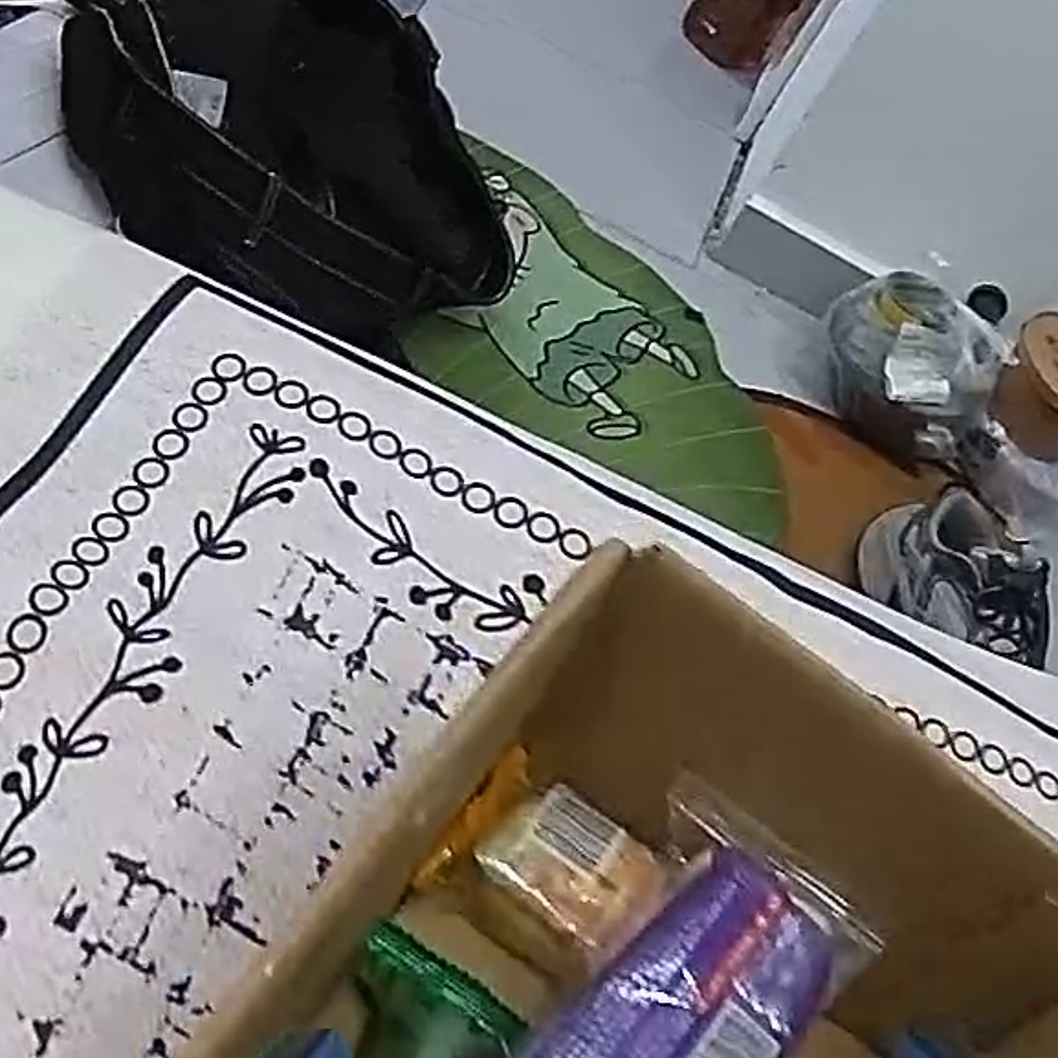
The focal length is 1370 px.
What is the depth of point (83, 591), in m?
0.33
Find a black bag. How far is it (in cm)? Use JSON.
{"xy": [288, 138], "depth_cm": 88.1}
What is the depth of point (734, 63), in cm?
154.1
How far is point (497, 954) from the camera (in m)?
0.32
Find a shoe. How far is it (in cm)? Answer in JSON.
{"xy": [967, 569], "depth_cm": 104.9}
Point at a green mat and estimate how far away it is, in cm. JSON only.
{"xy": [618, 367], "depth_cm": 116.4}
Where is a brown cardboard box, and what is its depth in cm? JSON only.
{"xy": [728, 679], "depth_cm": 29.7}
